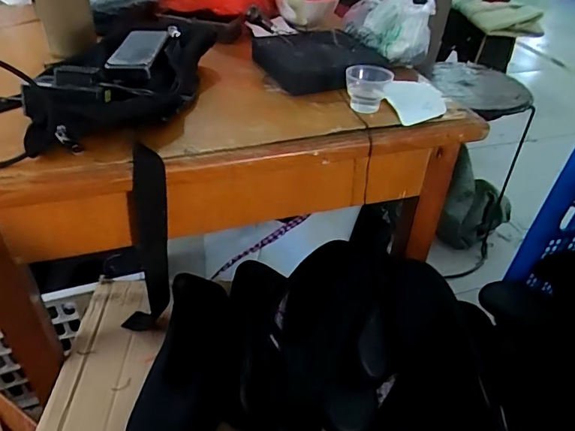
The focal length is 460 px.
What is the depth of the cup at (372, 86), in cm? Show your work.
Edge pixels: (345, 78), (394, 78)
Real size ≈ 6.0 cm
Size in pixels = 394 - 345 = 49 px
Depth = focal length · real size / size in pixels = 460 · 6.0 / 49 = 56.3 cm
